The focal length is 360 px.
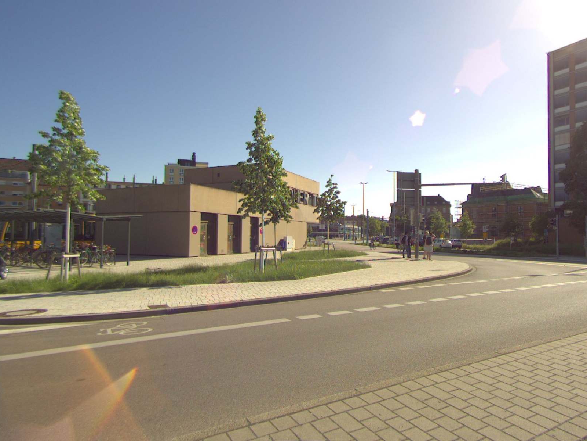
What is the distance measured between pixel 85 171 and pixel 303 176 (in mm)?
29333

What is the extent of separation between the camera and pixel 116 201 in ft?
86.3

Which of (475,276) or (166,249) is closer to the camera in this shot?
(475,276)

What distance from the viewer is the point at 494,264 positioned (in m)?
18.0

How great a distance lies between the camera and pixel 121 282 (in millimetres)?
10910

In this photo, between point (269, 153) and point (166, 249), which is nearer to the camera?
point (269, 153)

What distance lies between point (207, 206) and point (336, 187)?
9399 mm

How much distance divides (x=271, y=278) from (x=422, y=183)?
717 inches

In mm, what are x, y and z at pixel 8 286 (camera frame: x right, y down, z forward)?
(-7895, 1762, 10238)

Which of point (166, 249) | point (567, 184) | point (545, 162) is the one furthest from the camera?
point (545, 162)

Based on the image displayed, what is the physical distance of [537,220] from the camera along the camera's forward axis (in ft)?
188

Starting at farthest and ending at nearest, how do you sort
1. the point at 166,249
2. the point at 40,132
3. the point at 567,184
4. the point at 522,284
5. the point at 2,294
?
the point at 567,184, the point at 166,249, the point at 40,132, the point at 522,284, the point at 2,294

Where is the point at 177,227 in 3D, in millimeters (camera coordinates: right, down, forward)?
(-7521, 428, 23726)

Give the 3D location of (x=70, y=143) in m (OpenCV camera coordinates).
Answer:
(-7.11, -2.36, 11.76)

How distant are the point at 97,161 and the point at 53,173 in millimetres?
1359

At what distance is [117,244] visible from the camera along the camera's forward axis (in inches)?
1027

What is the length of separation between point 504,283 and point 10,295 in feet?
43.0

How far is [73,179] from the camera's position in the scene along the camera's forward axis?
10810mm

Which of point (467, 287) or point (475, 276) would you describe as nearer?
point (467, 287)

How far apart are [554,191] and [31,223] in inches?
3315

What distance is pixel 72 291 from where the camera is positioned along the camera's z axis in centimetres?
959

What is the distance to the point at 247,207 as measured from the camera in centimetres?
1334

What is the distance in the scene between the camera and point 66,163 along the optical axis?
435 inches
